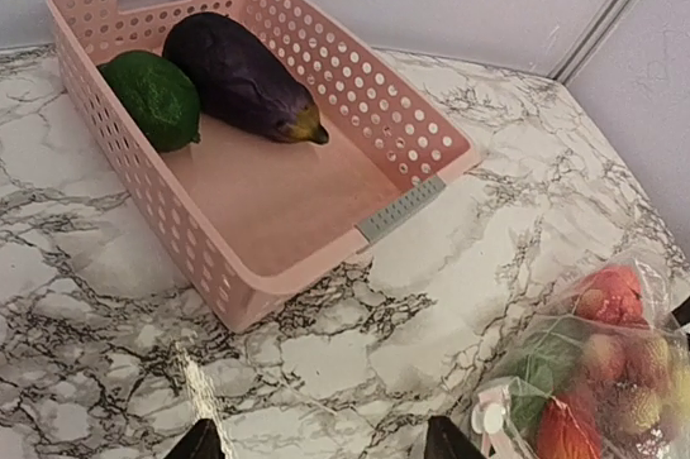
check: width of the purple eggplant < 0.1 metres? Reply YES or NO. YES.
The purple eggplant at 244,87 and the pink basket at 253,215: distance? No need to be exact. 0.09 metres.
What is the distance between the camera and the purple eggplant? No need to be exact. 0.30 metres.
